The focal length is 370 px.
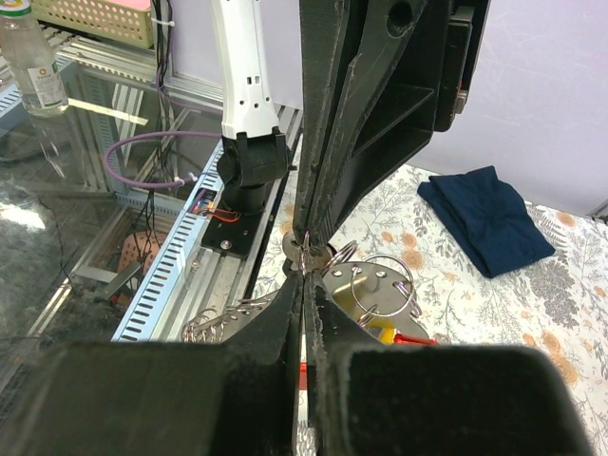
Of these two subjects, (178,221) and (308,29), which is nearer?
(308,29)

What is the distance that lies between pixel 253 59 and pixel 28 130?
0.425 metres

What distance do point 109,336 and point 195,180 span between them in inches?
10.89

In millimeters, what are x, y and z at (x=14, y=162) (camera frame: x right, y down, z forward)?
(-440, -104, 553)

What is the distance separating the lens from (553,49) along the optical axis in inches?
24.50

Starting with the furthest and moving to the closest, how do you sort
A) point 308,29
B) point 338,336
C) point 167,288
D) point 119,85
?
point 119,85
point 167,288
point 308,29
point 338,336

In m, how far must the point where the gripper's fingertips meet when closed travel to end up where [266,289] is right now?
0.373

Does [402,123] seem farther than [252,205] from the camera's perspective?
No

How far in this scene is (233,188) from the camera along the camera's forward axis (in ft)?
1.737

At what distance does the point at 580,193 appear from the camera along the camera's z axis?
82.4cm

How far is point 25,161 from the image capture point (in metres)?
0.560

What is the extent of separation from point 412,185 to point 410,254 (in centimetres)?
17.1

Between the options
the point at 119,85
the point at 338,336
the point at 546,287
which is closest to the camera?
the point at 338,336

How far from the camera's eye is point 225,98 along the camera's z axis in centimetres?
45.2

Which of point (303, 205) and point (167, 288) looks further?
point (167, 288)

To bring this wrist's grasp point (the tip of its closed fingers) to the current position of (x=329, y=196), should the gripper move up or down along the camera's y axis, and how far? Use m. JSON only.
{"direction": "up", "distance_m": 0.032}

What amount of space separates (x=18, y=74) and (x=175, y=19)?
28.1cm

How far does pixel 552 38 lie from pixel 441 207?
32.8 cm

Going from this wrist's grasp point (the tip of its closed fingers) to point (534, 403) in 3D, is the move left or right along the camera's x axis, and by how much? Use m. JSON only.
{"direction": "right", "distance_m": 0.020}

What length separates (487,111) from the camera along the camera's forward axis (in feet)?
2.370

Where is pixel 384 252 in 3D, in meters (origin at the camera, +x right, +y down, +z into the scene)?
(0.124, 0.032, 0.603)

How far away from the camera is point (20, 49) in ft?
1.742

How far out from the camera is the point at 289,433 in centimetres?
6.8

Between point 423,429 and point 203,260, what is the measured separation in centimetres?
51.4

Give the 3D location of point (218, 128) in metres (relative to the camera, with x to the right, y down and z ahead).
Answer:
(-0.171, -0.198, 0.710)

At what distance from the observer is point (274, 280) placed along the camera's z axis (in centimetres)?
52.5

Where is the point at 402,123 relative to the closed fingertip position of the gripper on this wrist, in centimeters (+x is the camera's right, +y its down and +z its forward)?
(4.4, -6.7, 1.8)
